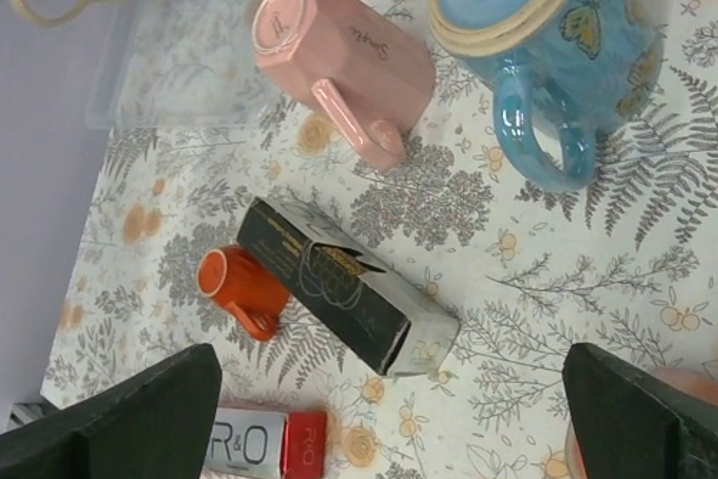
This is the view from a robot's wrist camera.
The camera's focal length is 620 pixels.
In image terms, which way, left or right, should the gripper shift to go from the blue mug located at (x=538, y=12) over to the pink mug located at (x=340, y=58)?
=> left
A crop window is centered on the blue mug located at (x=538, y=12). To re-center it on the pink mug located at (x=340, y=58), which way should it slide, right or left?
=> left
